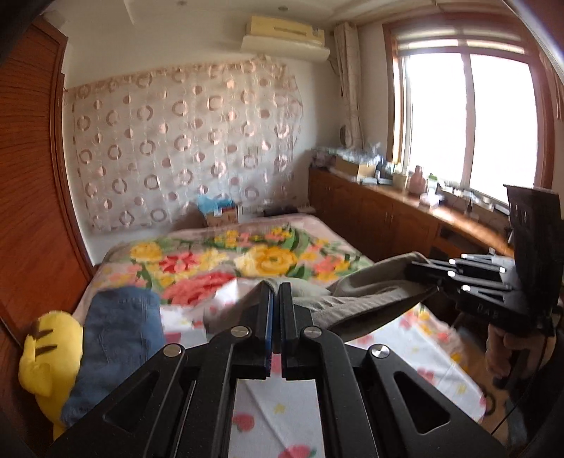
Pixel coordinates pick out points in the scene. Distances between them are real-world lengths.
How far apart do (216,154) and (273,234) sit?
1.01m

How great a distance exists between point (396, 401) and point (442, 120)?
2.03 meters

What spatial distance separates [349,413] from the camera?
0.125 ft

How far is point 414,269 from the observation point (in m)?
0.14

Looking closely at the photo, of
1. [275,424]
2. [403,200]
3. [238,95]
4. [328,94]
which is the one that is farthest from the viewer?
[328,94]

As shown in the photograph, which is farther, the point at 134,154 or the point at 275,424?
the point at 134,154

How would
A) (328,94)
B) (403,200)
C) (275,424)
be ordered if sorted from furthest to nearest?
(328,94), (403,200), (275,424)

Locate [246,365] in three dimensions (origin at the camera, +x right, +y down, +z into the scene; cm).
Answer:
(-1.0, 4.2, 6.3)

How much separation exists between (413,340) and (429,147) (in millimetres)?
1788

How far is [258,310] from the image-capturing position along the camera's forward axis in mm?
89

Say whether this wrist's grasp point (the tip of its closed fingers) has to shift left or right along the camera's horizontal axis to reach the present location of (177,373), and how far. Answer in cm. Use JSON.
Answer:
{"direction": "left", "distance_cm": 3.0}

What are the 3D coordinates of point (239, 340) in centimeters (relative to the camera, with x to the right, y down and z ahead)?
(-1.3, 3.5, 7.0)

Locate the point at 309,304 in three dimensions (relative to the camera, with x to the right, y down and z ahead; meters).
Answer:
(0.019, 0.038, 0.120)

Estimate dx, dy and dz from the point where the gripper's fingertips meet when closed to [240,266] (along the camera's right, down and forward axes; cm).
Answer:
(-17.4, 9.9, 90.9)

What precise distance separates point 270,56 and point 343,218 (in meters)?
1.74

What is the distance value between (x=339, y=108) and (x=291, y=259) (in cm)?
191.0

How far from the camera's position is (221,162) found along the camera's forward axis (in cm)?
187.1

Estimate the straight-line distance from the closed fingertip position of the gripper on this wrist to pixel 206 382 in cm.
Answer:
8.4

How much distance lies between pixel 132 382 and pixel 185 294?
87.4 cm

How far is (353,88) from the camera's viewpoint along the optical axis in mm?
1655

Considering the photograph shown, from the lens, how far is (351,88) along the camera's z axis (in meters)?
1.65

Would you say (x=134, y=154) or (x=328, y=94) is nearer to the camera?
(x=134, y=154)

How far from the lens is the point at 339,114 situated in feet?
6.83

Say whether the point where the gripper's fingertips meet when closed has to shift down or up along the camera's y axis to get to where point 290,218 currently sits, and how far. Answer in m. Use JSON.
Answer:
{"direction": "up", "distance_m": 0.180}

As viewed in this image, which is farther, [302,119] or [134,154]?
[302,119]

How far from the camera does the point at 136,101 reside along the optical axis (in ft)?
4.19

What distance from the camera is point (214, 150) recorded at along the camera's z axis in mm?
1794
